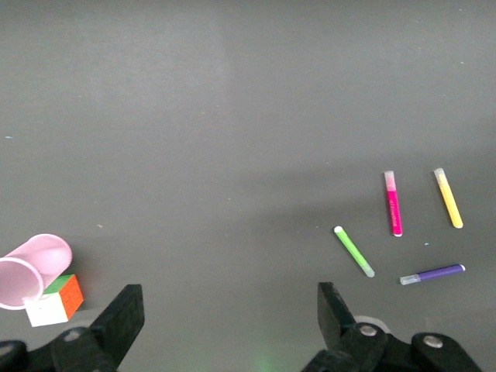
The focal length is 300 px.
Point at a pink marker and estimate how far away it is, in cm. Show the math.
Pixel: (393, 201)
Endpoints: (389, 171), (398, 236)
Apparent size = √((398 − 389)² + (236 − 171)²) = 66 px
Actual size ≈ 13.0 cm
Distance = focal length × actual size / apparent size = 300 × 13.0 / 66 = 59.1 cm
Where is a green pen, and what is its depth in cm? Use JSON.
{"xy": [339, 232], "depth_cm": 56.8}
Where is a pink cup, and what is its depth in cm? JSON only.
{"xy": [33, 265], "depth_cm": 46.2}
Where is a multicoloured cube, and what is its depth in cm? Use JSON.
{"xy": [60, 300], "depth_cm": 51.1}
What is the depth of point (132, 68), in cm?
47.8
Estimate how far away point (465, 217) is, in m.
0.588
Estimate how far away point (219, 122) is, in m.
0.509
